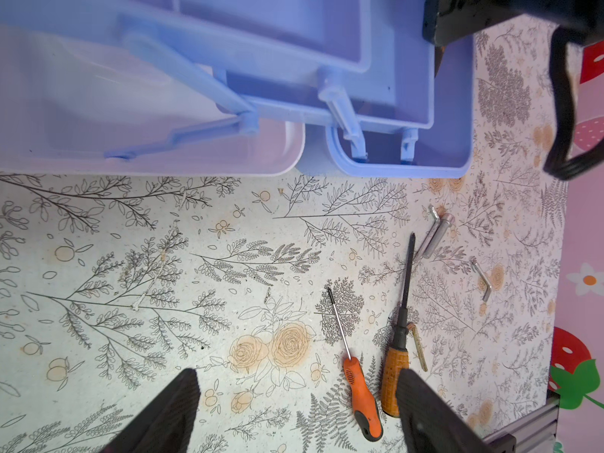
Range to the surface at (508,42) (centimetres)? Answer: 39.1 centimetres
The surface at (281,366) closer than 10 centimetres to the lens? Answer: no
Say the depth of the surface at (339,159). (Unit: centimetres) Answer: 14.6 centimetres
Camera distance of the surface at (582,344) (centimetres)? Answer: 52.2 centimetres
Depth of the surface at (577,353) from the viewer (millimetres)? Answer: 527 millimetres
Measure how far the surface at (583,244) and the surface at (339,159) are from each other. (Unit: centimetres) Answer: 69.4 centimetres
